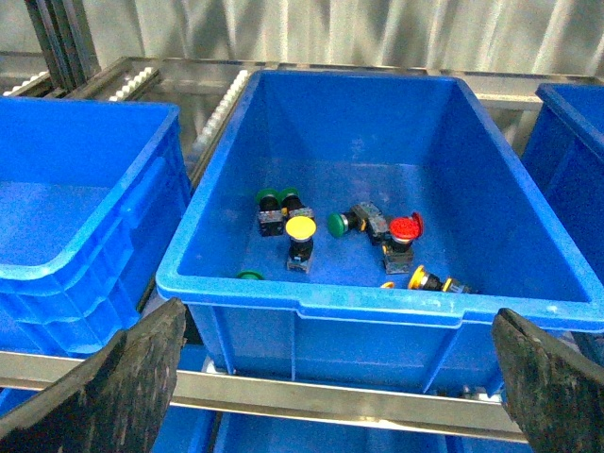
the buttons at column 403, row 227 forward separation from the jaw tips along the approach axis: 14.9 inches
lateral gap from the gripper to the buttons at column 403, row 227: 5.2 inches right
